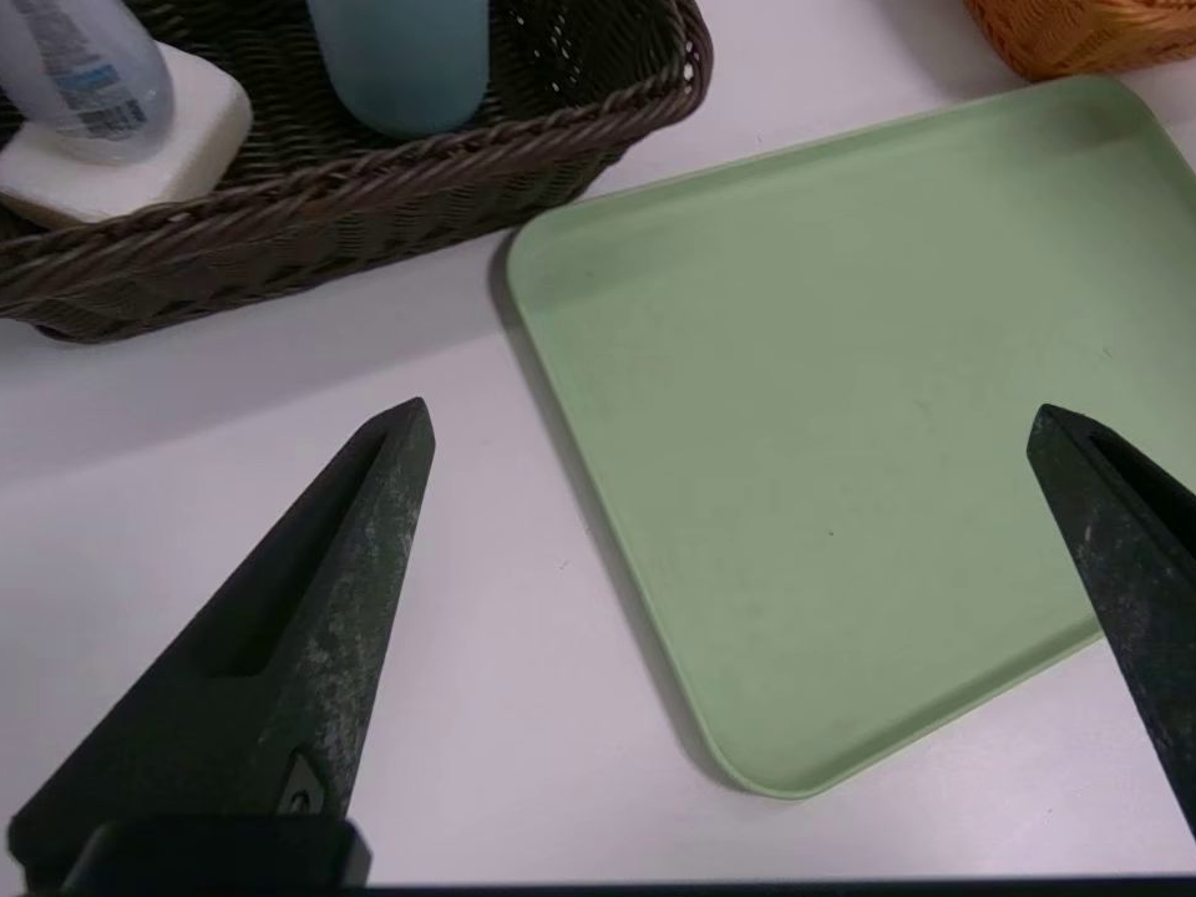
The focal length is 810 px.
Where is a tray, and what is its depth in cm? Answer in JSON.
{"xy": [815, 313], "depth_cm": 38.0}
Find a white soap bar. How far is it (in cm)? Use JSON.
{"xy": [61, 191], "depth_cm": 29.1}
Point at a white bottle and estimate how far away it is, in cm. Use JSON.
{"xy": [72, 54], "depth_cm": 25.6}
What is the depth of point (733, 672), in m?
0.316
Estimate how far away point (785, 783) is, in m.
0.304
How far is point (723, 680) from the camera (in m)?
0.314
